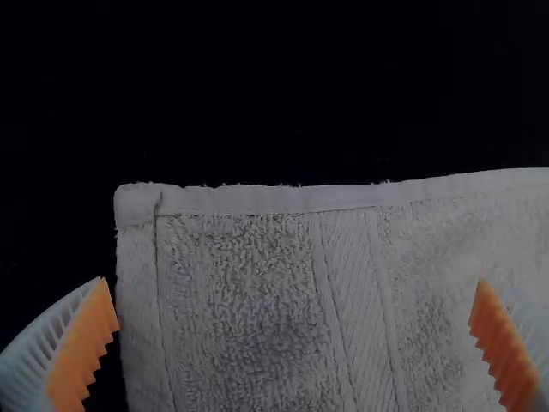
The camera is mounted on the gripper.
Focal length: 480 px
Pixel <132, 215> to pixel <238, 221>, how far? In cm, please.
roughly 3.2 cm
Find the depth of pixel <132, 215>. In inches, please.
roughly 5.0 in
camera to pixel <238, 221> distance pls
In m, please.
roughly 0.139 m
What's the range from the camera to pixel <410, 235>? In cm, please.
roughly 16.4 cm
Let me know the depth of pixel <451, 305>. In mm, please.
roughly 162 mm
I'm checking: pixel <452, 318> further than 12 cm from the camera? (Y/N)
Y
